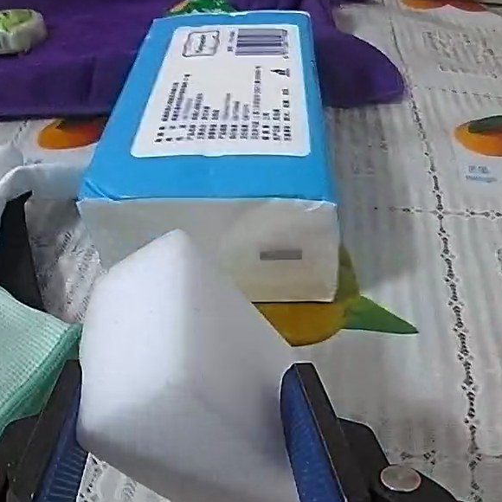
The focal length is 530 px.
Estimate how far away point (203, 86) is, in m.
0.217
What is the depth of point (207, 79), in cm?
22.1
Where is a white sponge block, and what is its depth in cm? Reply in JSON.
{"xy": [185, 368], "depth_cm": 9.3}
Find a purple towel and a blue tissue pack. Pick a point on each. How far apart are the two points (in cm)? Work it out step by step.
Purple towel: pixel (99, 16), depth ≈ 45.0 cm
Blue tissue pack: pixel (214, 141), depth ≈ 18.8 cm
Offset across the image ≈ 19.1 cm
Depth offset = 45.0 - 18.8 = 26.2 cm
Total distance = √(offset across the image² + depth offset²) = √(19.1² + 26.2²) = 32.4 cm
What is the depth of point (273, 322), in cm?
19.7
